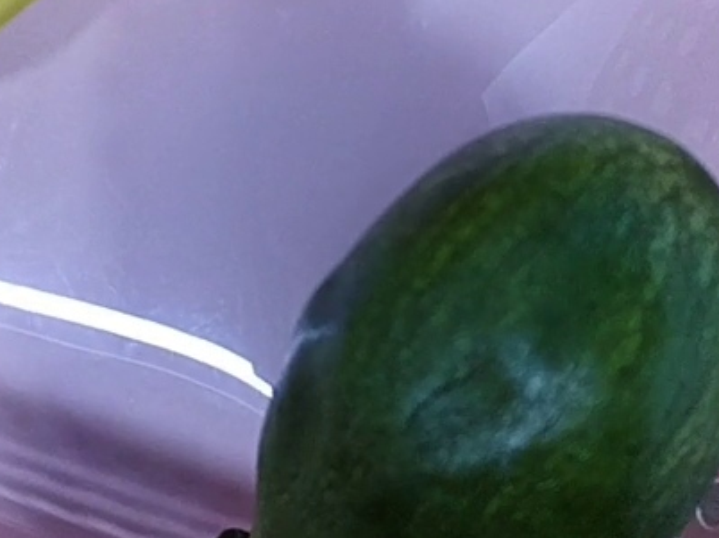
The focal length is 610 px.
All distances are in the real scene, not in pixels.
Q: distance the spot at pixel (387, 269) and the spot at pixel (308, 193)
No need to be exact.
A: 2 in
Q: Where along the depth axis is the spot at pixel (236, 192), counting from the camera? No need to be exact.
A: 4 in
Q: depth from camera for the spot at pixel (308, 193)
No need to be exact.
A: 4 in
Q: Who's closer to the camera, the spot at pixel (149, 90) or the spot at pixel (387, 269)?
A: the spot at pixel (387, 269)
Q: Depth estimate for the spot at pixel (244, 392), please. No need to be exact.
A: 5 in
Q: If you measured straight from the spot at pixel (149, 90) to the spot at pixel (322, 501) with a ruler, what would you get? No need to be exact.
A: 3 in
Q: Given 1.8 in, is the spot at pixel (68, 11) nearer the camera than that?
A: no
